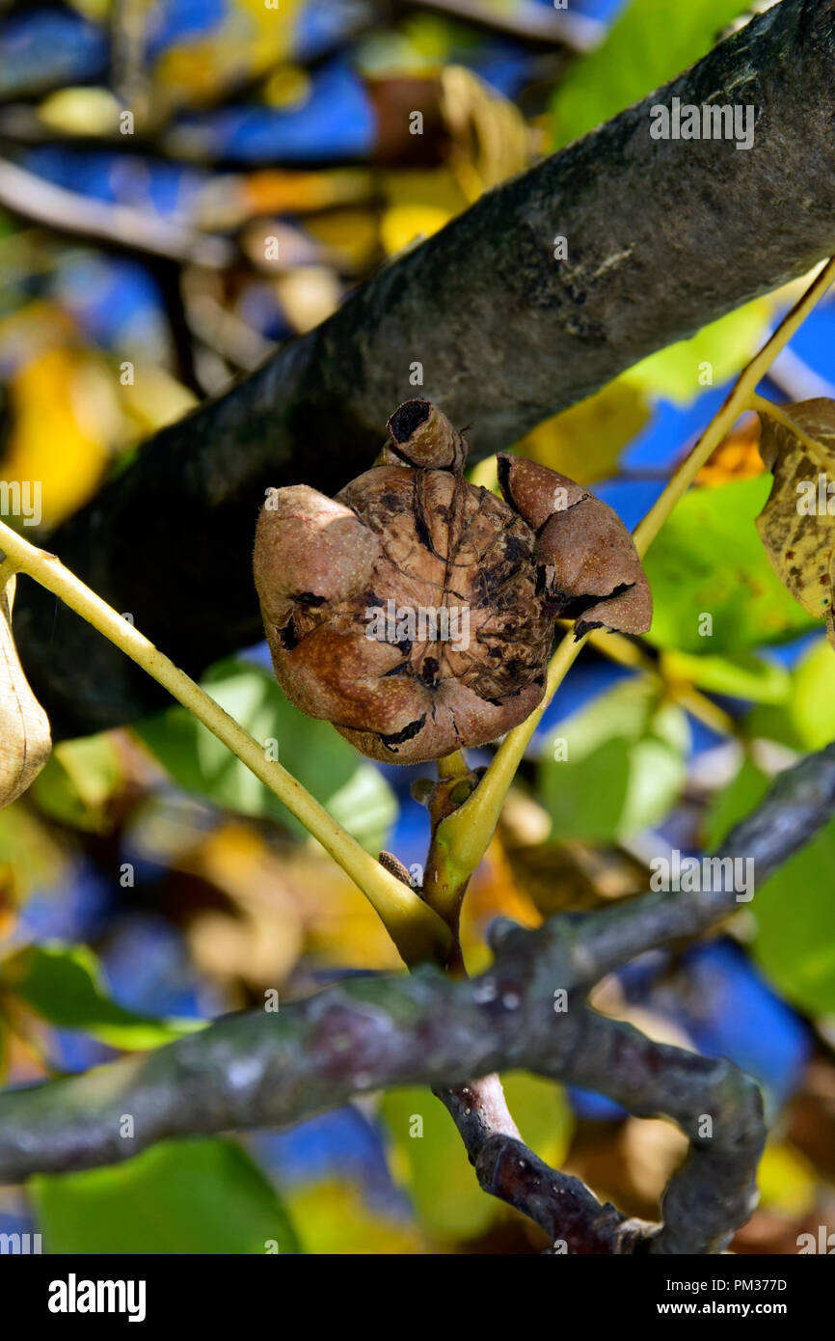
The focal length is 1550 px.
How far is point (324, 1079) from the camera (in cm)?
16.8
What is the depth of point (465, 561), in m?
0.209
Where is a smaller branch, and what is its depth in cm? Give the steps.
Location: (533, 1178)
Endpoints: (437, 1089), (619, 1252)
Apparent size = sqrt((619 - 437)^2 + (1252 - 1089)^2) = 244 px
True size: about 3.2 cm
Depth = focal length * true size / apparent size = 1550 * 3.2 / 244 = 20.3 cm
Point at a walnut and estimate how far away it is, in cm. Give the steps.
Location: (436, 591)
Endpoints: (267, 635), (632, 540)
Apparent size = sqrt((632 - 267)^2 + (635 - 540)^2) = 377 px
True size: about 5.1 cm
Depth = focal length * true size / apparent size = 1550 * 5.1 / 377 = 21.0 cm
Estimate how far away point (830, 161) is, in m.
0.229
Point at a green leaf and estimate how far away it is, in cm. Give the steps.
Location: (167, 1206)
Endpoints: (35, 1209), (282, 1203)
Apparent size = sqrt((282 - 35)^2 + (1209 - 1203)^2) = 247 px
True size: about 4.5 cm
Depth = focal length * true size / apparent size = 1550 * 4.5 / 247 = 28.2 cm
